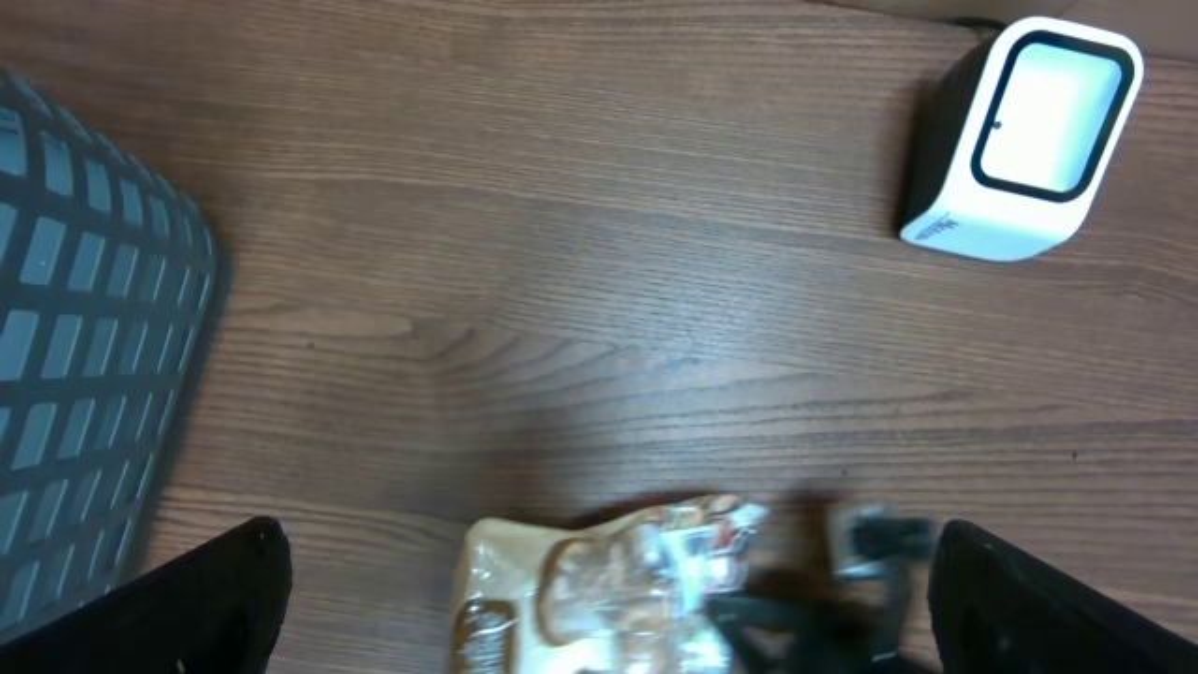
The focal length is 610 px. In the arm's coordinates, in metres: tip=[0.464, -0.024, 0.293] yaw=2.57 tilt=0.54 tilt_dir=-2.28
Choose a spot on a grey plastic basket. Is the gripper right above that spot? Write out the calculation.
Grey plastic basket: at (109, 281)
Going straight down, the gripper lands at: (562, 428)
Offset right in the image ≈ -0.205 m
Offset up in the image ≈ 0.071 m
Image right, in the arm's axes = (cos(yaw), sin(yaw)) = (cos(2.57), sin(2.57)) = (-0.841, 0.541)
Image up, in the arm's axes = (-sin(yaw), cos(yaw)) = (-0.541, -0.841)
Move = offset right × image right + offset up × image up = -0.205 × (-0.841, 0.541) + 0.071 × (-0.541, -0.841) = (0.134, -0.171) m
Goal = tip + move = (0.464, -0.024) + (0.134, -0.171) = (0.598, -0.195) m
Length of the move = √(0.134² + (-0.171)²) = 0.217 m
Lined up (within 0.02 m)? 0.217 ≥ 0.02, so no
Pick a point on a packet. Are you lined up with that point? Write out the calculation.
Packet: at (575, 600)
Going straight down, the gripper lands at: (562, 428)
Offset right in the image ≈ 0.008 m
Offset up in the image ≈ -0.101 m
Image right, in the arm's axes = (cos(yaw), sin(yaw)) = (cos(2.57), sin(2.57)) = (-0.841, 0.541)
Image up, in the arm's axes = (-sin(yaw), cos(yaw)) = (-0.541, -0.841)
Move = offset right × image right + offset up × image up = 0.008 × (-0.841, 0.541) + (-0.101) × (-0.541, -0.841) = (0.048, 0.089) m
Goal = tip + move = (0.464, -0.024) + (0.048, 0.089) = (0.512, 0.065) m
Length of the move = √(0.048² + 0.089²) = 0.101 m
Lined up (within 0.02 m)? 0.101 ≥ 0.02, so no
